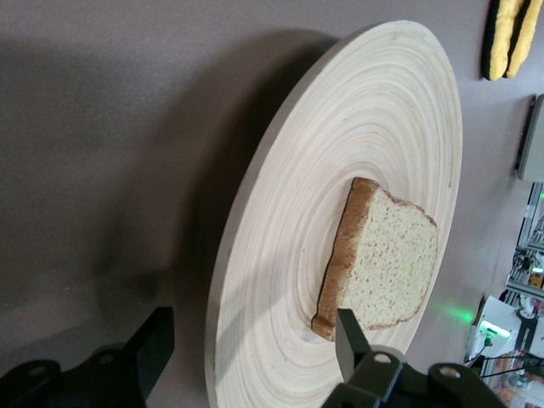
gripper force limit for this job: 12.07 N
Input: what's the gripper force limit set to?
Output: it's set to 12.07 N.
Input: I want to know how far the plate at (383,127) is from the bread at (387,263). [millimetres]
Output: 108 mm
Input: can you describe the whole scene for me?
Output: a slice of bread with a brown crust lies on a round, pale wooden board on a grey-brown surface. black gripper fingers reach in from the bottom edge, and something yellow and black sits in the top right corner. there's some equipment with green lights and cables off to the right.
Input: In the actual world, the spot at pixel (113,131) is how far from the spot at pixel (505,66), in millimetres?
Output: 577 mm
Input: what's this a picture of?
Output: it's a close view from a gripper of a slice of bread on a round, light wooden board.
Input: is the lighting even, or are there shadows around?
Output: there's a big soft shadow on the surface to the left of the board.
